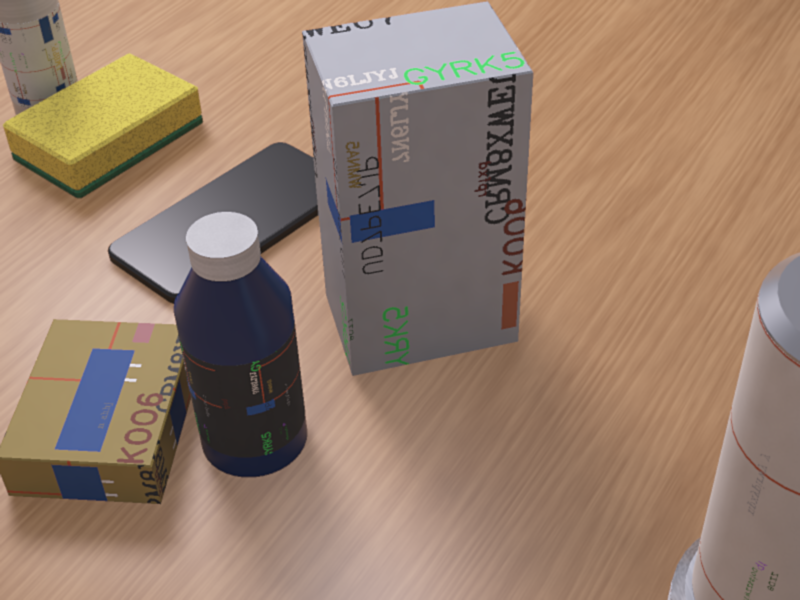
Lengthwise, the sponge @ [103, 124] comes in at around 11 cm.
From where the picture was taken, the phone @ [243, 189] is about 74 cm away.
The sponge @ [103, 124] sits 75 cm from the camera.
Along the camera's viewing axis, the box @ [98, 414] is 58 cm out.
